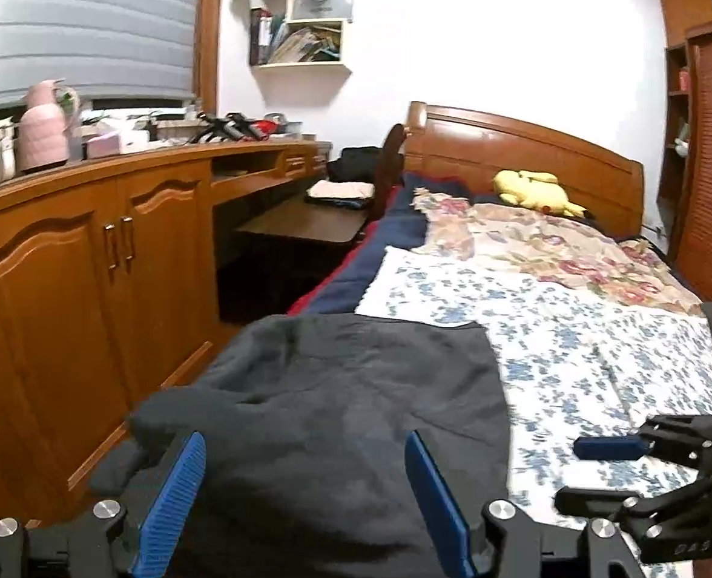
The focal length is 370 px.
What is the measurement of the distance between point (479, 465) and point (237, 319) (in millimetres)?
1178

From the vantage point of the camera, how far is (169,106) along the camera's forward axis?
1284mm

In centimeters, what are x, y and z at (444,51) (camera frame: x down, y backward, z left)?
(-132.7, -172.9, -52.6)

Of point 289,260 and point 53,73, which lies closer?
point 53,73

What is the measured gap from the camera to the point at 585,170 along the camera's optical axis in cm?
171.8

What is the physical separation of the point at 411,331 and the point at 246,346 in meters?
0.163

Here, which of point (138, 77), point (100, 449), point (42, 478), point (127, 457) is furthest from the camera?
point (138, 77)

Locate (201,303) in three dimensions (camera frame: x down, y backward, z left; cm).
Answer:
(3.3, -98.3, 43.0)

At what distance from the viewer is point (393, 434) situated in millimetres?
226

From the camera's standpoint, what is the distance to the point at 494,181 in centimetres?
174.0

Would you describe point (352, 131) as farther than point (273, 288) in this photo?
Yes

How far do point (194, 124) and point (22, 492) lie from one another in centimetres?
137.0

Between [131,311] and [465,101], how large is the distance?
1904 millimetres

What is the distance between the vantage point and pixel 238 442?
0.476ft

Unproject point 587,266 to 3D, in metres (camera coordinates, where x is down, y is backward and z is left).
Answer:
(-0.108, -1.126, -0.811)

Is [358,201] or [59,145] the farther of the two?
[358,201]

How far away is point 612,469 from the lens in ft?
0.995

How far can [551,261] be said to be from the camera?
1.081 m

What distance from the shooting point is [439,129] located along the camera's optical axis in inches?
72.31

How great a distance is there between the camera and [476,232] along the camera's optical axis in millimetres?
1229

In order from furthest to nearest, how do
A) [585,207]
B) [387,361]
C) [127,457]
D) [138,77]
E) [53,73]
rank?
[585,207] > [138,77] > [53,73] > [387,361] > [127,457]

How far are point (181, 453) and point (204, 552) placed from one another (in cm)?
10.1

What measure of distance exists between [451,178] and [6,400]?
190.6cm
